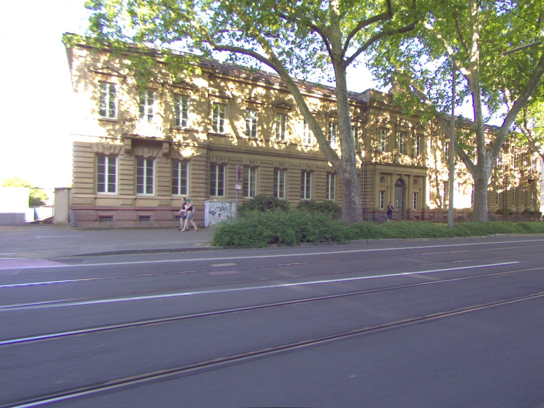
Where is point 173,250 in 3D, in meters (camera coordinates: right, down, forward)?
(-3.24, 1.46, 11.14)

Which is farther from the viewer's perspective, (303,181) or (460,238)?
(303,181)

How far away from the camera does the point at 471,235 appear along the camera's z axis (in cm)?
1805

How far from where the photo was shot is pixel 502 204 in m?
40.3

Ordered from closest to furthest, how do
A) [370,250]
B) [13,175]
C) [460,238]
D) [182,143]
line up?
[370,250] < [460,238] < [182,143] < [13,175]

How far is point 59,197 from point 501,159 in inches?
1796

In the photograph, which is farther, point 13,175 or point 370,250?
point 13,175

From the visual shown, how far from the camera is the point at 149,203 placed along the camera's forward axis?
21407 millimetres

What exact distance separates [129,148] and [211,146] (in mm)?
5269

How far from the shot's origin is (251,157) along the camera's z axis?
24773 mm

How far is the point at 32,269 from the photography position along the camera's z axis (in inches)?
291

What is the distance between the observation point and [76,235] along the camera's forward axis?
47.2ft

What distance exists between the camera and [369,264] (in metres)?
8.45

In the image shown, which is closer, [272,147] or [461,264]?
[461,264]

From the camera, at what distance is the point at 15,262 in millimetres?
8297

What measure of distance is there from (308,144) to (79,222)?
17032 millimetres

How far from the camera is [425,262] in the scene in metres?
8.88

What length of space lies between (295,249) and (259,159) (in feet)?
49.1

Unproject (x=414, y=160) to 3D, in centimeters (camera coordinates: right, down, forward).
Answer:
(1380, -401, 3215)

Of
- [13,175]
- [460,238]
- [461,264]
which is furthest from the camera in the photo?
[13,175]

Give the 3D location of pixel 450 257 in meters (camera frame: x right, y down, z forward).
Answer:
(5.25, 1.52, 9.70)

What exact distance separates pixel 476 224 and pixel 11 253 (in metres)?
21.7

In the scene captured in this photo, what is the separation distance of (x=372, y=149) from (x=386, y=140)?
196 centimetres
